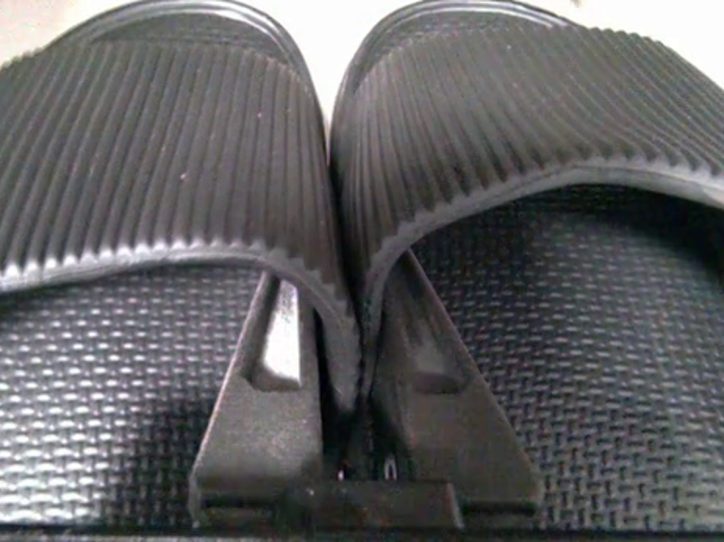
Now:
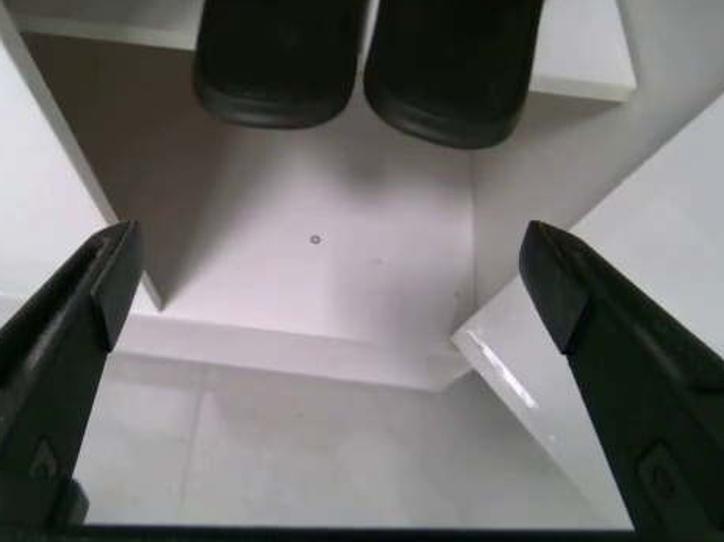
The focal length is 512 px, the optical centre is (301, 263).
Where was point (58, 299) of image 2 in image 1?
on the gripper
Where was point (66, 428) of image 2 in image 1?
on the gripper
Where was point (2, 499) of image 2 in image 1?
on the gripper
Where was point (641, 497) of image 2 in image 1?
on the gripper
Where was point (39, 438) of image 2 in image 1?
on the gripper
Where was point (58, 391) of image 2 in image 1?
on the gripper
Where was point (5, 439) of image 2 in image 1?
on the gripper
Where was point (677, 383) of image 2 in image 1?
on the gripper
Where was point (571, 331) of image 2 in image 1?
on the gripper
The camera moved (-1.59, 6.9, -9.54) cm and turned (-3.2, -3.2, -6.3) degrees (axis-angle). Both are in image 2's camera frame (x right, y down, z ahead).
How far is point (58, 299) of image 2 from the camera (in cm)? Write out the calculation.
In image 1: it moves with the camera, so can't triangulate
Depth by eye ~ 9.4 cm
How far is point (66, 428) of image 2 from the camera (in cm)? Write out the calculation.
In image 1: it moves with the camera, so can't triangulate
Depth by eye ~ 8.9 cm
